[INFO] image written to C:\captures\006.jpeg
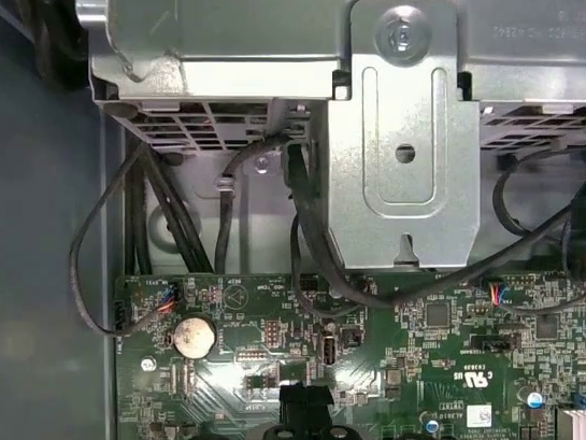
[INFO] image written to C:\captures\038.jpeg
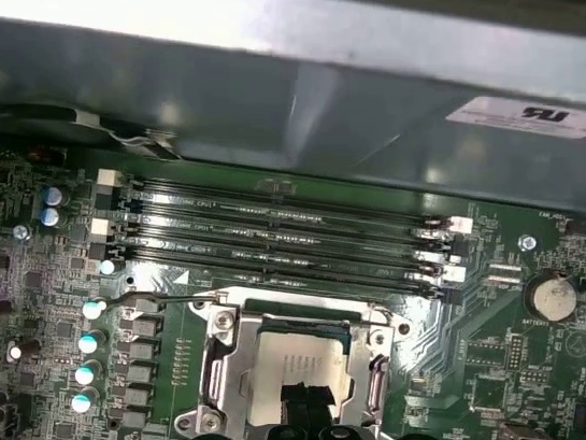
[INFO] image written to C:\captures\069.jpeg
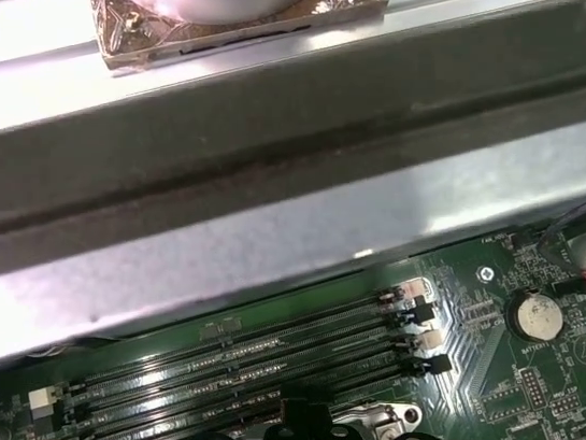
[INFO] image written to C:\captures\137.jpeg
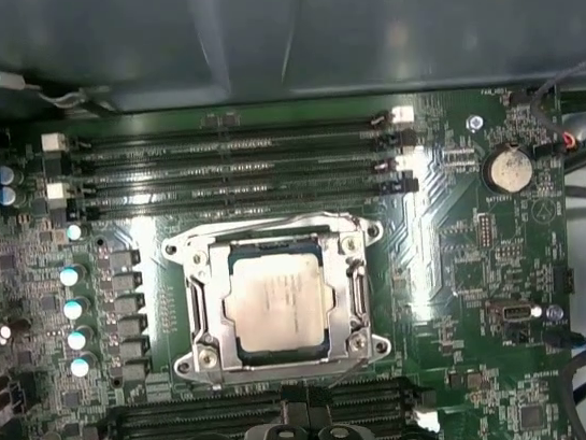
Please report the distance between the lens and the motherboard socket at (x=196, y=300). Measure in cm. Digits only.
19.3

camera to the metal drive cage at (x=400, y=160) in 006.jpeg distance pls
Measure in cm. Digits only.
13.7

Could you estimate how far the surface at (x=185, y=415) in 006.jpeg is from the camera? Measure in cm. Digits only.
20.9

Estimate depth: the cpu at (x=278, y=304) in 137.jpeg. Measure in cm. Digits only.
19.3

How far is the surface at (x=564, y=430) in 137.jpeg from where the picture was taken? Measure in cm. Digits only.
21.4

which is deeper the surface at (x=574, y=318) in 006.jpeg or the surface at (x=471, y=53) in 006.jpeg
surface at (x=574, y=318) in 006.jpeg

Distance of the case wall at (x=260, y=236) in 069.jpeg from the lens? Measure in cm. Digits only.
3.7

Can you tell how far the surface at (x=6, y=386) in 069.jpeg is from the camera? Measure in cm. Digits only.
16.8

